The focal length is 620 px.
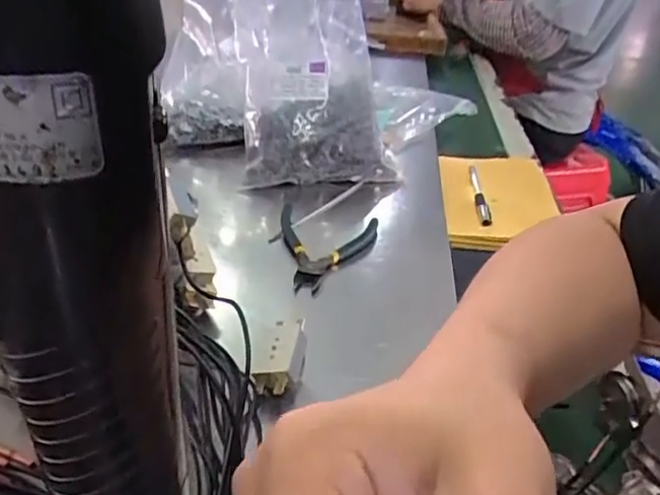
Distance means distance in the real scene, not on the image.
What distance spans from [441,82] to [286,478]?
132.9cm

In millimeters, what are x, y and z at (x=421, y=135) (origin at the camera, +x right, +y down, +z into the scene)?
(122, -149, 824)

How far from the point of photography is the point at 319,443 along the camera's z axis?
5.71 inches

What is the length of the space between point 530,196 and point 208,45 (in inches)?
17.62

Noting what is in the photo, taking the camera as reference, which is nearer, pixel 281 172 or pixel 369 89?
pixel 281 172

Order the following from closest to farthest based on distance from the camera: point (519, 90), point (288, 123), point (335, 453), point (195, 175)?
point (335, 453) < point (288, 123) < point (195, 175) < point (519, 90)

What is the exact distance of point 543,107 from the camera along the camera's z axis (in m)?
1.45

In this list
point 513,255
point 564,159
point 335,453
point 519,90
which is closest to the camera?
point 335,453

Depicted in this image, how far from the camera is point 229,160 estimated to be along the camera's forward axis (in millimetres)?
731

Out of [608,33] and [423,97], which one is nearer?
[423,97]

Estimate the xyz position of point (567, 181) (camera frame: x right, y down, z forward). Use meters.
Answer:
(0.595, -0.167, 1.546)

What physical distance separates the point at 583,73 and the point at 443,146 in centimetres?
76.1

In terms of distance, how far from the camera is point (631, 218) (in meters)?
0.36

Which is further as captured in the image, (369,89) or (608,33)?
(608,33)

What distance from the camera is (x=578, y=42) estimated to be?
1.35 meters

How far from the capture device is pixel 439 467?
0.15 m

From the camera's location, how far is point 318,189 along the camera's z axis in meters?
0.68

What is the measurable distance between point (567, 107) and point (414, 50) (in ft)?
1.61

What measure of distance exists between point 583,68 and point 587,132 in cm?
24.1

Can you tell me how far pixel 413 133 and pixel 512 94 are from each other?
649 millimetres

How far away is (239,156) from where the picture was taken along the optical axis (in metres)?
0.75

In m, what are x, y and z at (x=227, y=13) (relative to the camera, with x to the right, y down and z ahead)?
(-0.119, -0.271, 0.718)

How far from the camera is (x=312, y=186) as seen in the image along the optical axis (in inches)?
26.88
